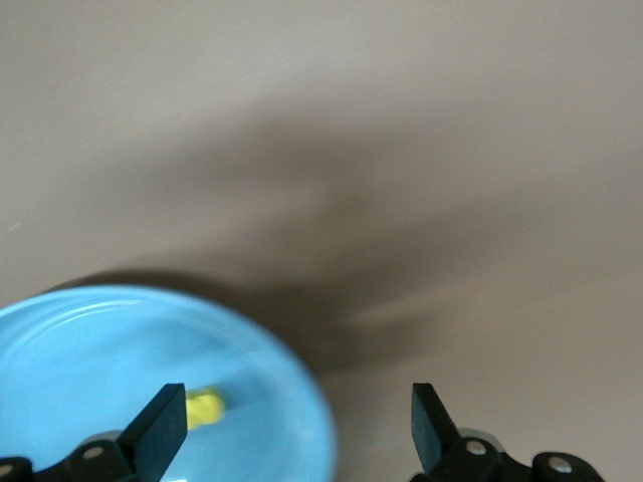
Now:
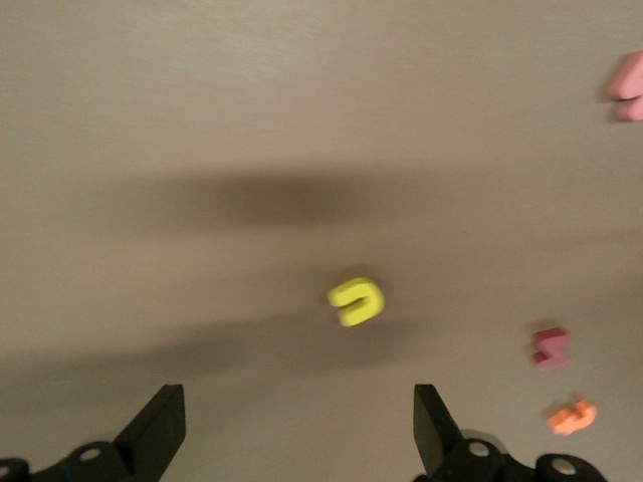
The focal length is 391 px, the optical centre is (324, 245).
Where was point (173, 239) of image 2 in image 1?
[559, 392]
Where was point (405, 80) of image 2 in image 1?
out of view
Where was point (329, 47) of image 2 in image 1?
out of view
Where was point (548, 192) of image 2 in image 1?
out of view
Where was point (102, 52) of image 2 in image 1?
[515, 277]
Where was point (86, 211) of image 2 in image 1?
[495, 389]
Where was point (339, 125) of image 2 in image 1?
out of view
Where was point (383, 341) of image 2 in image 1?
out of view
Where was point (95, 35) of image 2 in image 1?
[511, 267]
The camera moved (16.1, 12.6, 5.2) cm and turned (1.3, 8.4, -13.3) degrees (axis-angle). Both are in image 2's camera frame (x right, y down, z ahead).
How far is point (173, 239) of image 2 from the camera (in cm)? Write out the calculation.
In image 1: (559, 392)
Lens distortion: small
Corrected for the turn = (559, 392) rotated by (-1.3, -8.4, 13.3) degrees = (452, 433)
Parallax in x = 452 - 173 = 279 px
Pixels from centre = 452 - 324 = 128 px
Depth = (focal length * move right - pixels from centre * move ahead) / parallax = (391 * 16.1 - 128 * 5.2) / 279 = (6295.1 - 665.6) / 279 = 5629.5 / 279 = 20.2 cm
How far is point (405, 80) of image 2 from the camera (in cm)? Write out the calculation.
In image 1: out of view, so can't triangulate
Depth by eye ~ 19.1 cm
